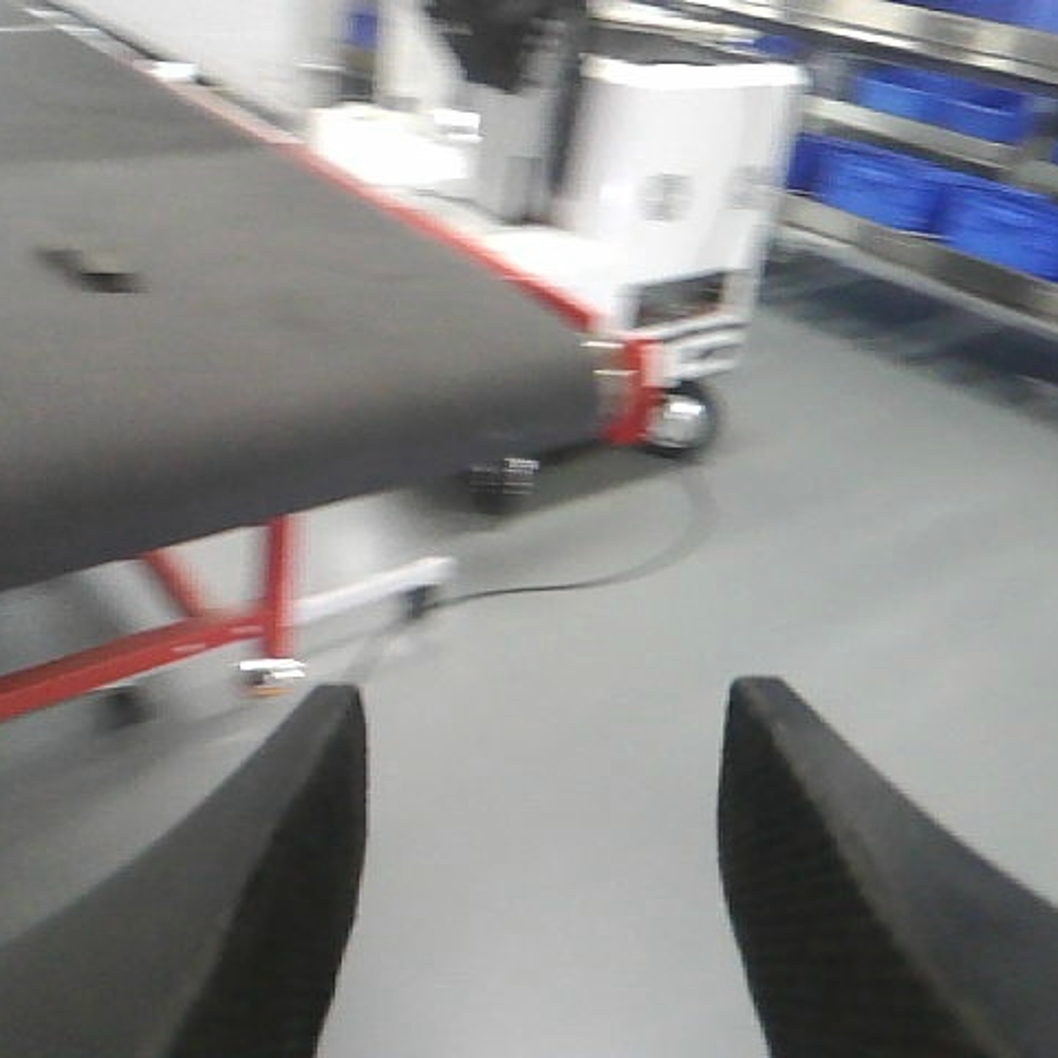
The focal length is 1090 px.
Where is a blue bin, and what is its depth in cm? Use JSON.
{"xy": [1019, 230], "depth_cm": 288.1}
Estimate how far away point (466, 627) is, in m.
1.797
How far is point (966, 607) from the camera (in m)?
2.071
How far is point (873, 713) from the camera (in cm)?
175.0
